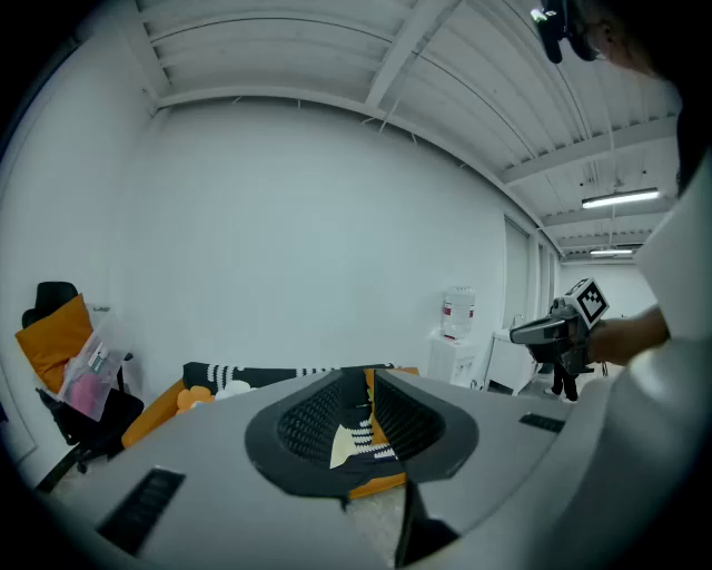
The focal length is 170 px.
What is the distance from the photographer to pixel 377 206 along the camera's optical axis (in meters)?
1.250

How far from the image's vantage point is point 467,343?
1.225m

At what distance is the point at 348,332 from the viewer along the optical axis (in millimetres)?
1184

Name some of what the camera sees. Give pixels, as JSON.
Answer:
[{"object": "ceiling tube light", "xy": [617, 198]}]

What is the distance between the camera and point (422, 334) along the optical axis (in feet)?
4.543

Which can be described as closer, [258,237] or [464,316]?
[258,237]

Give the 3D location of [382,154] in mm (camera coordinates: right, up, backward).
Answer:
(229, 1182, -1267)

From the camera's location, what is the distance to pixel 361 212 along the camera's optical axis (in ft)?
3.963

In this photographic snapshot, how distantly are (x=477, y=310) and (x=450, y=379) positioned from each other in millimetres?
886

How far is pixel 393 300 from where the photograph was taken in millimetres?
1291

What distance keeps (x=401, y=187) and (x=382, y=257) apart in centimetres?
67.5

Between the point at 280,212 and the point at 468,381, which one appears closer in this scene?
the point at 280,212

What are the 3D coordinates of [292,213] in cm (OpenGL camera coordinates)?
(-43.9, 50.2, -105.8)

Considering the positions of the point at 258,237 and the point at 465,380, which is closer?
the point at 258,237

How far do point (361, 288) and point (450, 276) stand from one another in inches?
35.73

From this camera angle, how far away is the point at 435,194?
1.443 metres

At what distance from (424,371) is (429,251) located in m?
1.102

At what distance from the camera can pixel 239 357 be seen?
952 mm
